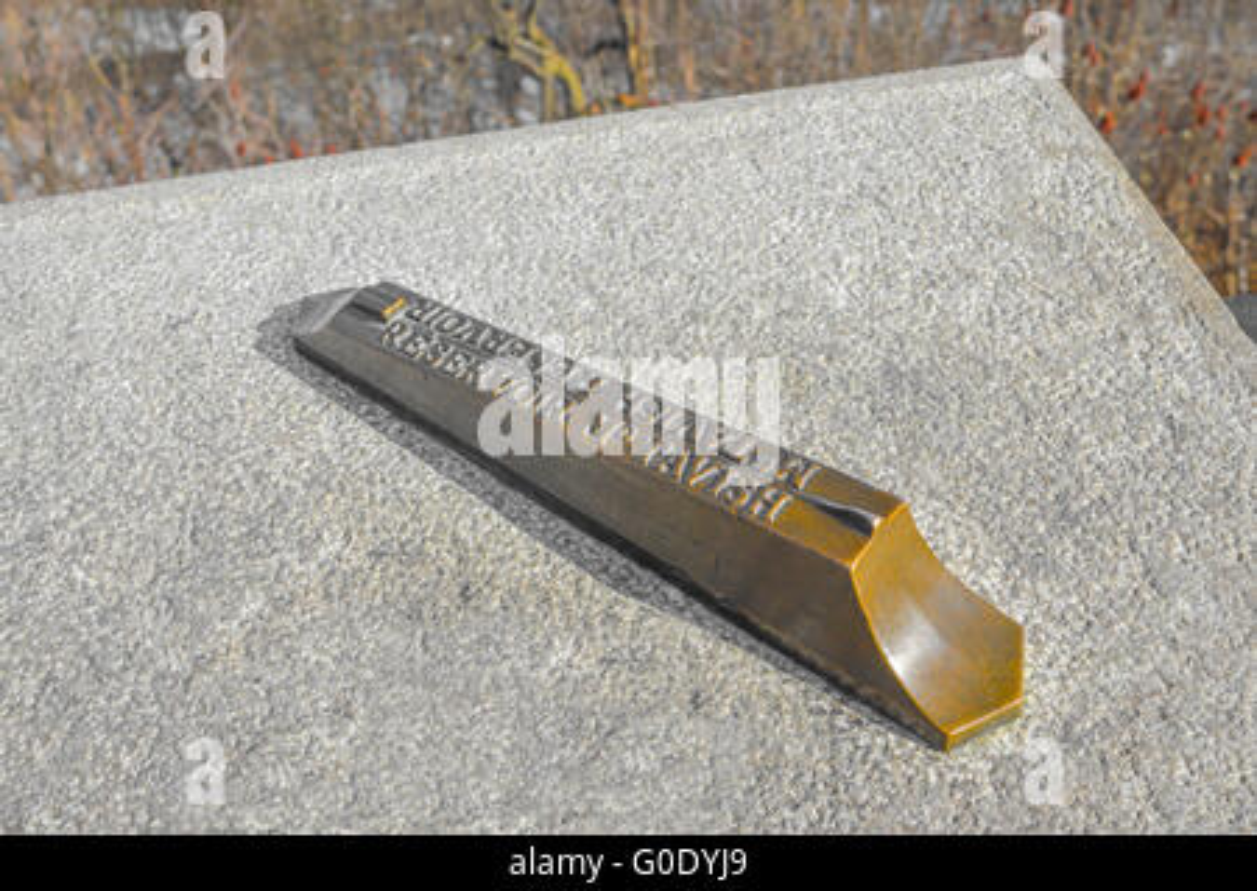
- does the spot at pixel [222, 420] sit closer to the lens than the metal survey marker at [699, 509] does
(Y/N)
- N.
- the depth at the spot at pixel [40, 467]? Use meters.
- 0.711 m.
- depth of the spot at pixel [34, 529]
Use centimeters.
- I'd say 68.6 cm.
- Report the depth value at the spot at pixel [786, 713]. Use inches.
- I'd estimate 23.6 in.
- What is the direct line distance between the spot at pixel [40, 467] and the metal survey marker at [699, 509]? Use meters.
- About 0.261 m.
